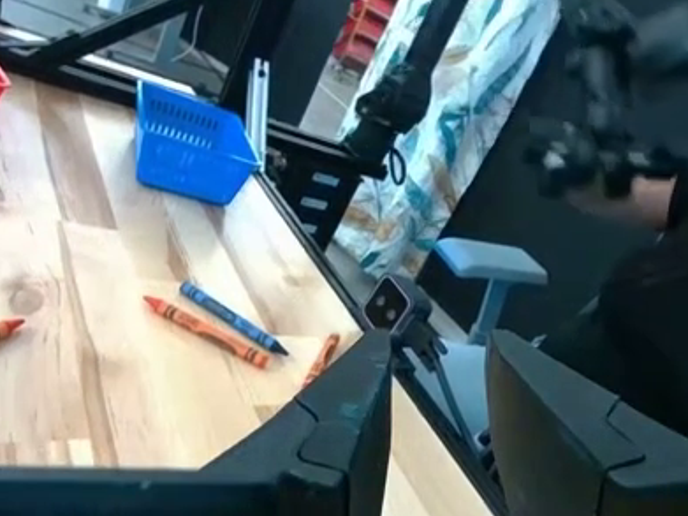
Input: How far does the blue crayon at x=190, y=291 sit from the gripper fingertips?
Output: 34.7 cm
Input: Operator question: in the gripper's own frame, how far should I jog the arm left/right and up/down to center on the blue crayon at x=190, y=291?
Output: left 15.9 cm; down 10.9 cm
